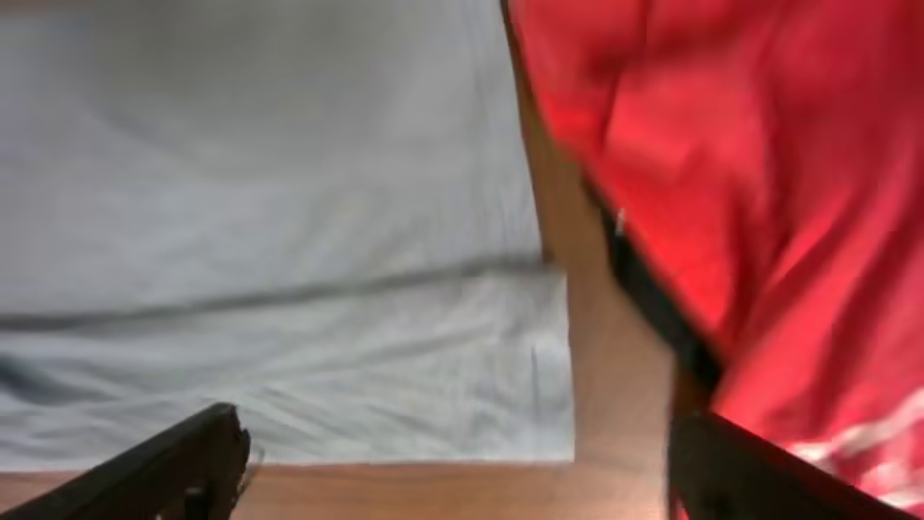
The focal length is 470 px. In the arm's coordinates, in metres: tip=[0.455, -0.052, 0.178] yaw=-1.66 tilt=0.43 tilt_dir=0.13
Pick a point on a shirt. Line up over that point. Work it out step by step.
Shirt: pixel (751, 188)
Where the gripper would land: (489, 316)
Gap right in the image ≈ 0.129 m
Gap up in the image ≈ 0.071 m
Image right, in the arm's axes = (cos(yaw), sin(yaw)) = (cos(-1.66), sin(-1.66)) = (-0.089, -0.996)
Image up, in the arm's axes = (-sin(yaw), cos(yaw)) = (0.996, -0.089)
Move = gap right × image right + gap up × image up = 0.129 × (-0.089, -0.996) + 0.071 × (0.996, -0.089) = (0.059, -0.135) m
New position = tip + move = (0.455, -0.052) + (0.059, -0.135) = (0.514, -0.187) m
Distance to move = √(0.059² + (-0.135)²) = 0.147 m
Already lined up (within 0.02 m)? 0.147 ≥ 0.02, so no
